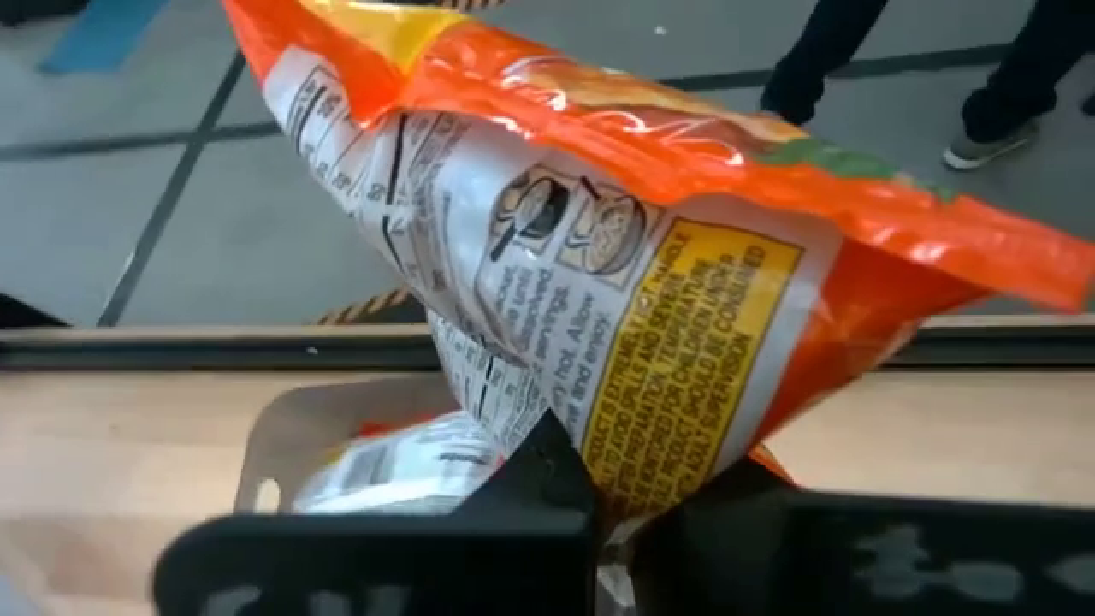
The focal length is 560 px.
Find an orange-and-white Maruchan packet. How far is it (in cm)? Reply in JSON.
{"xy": [599, 308], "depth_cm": 7.3}
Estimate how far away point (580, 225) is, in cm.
7.5
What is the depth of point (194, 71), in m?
2.115
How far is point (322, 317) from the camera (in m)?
1.473
